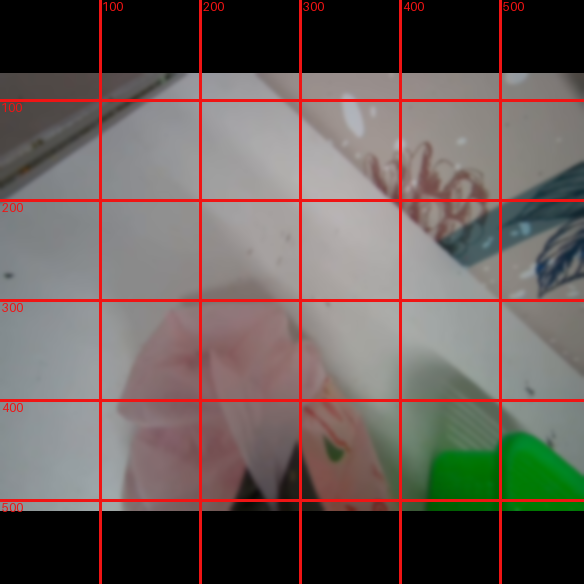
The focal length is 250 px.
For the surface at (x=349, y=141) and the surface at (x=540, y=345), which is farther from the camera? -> surface at (x=540, y=345)
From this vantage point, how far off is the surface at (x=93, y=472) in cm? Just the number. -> 18.0
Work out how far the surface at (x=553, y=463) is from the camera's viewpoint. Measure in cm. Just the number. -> 29.8
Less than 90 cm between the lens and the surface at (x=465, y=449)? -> yes
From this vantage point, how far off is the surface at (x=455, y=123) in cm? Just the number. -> 37.7
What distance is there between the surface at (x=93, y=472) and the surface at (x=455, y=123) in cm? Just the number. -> 56.9
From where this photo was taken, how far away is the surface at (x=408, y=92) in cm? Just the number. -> 36.7
